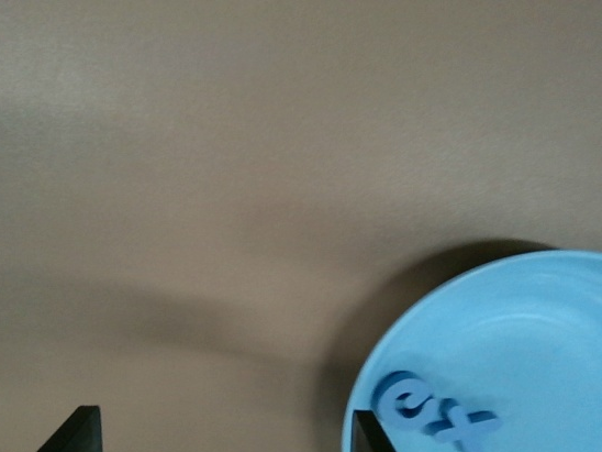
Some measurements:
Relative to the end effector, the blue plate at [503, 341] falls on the right.
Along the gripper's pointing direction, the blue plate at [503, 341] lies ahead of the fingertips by 6.9 cm.
